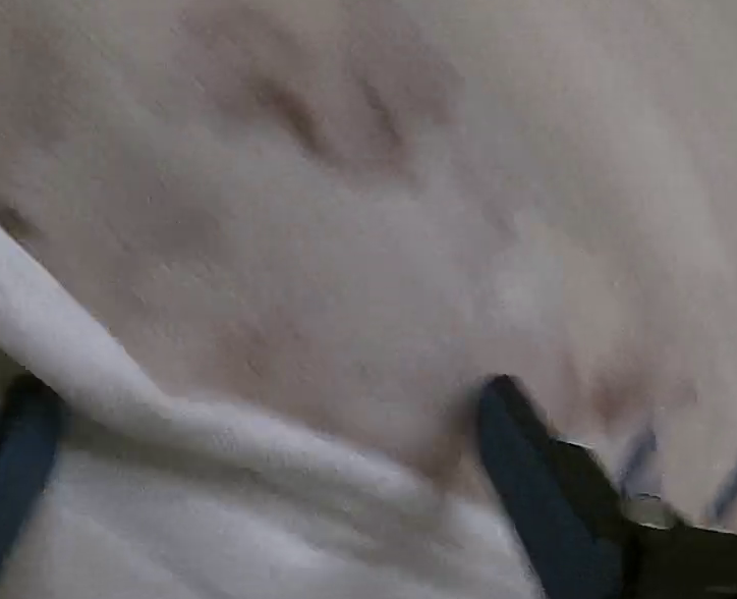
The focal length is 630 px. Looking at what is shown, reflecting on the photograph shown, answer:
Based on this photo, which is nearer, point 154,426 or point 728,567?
point 728,567

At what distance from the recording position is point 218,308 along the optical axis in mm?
102

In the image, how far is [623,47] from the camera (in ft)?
0.421

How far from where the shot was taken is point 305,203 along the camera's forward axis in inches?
4.11

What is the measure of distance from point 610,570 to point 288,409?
0.197 feet

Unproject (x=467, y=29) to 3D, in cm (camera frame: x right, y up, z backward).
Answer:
(2.0, 5.0, -11.0)

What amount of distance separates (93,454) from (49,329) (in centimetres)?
2.6

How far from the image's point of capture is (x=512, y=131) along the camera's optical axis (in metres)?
0.119

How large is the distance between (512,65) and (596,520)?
83 millimetres

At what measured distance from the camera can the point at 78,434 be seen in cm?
9.7

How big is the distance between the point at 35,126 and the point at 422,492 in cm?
9.4

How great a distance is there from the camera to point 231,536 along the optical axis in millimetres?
108

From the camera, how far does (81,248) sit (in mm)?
90

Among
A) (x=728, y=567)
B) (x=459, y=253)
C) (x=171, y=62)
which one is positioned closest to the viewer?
(x=728, y=567)

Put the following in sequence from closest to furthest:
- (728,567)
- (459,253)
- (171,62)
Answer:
(728,567) → (171,62) → (459,253)

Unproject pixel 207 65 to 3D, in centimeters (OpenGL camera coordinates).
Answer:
(-2.5, 3.7, -9.3)

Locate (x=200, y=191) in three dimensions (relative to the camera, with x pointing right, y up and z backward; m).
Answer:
(-0.027, 0.017, -0.097)

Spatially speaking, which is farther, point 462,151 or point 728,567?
point 462,151

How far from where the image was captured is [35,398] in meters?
0.091

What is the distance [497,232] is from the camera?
0.400 ft

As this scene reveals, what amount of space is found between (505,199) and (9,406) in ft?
0.320

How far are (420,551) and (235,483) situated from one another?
0.147 ft
